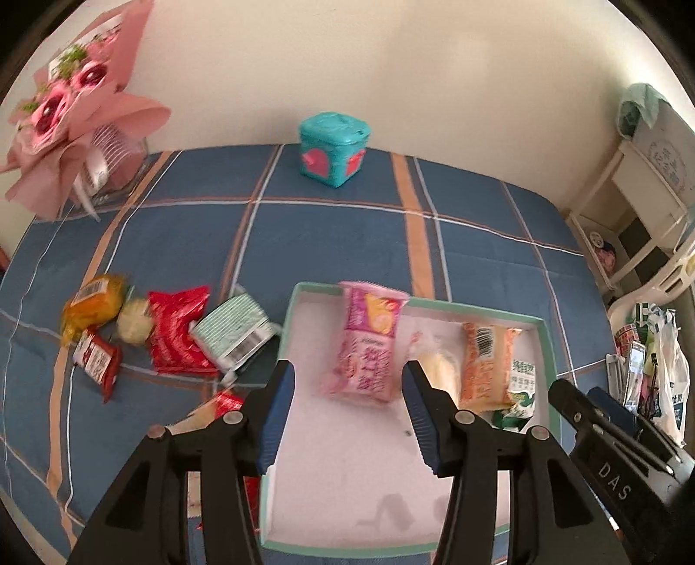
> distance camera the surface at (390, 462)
19.9 centimetres
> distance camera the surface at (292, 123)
37.4 centimetres
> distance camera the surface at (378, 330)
21.2 centimetres
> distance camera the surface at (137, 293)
23.7 centimetres
